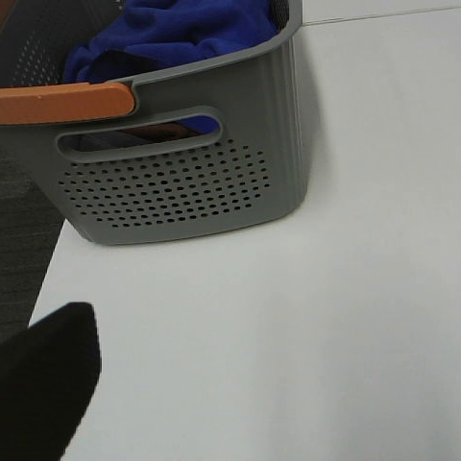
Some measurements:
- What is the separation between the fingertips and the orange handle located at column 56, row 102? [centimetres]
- 26.0 cm
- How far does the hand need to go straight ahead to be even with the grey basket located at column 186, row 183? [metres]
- 0.274 m
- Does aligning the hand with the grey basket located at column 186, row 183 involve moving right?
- no
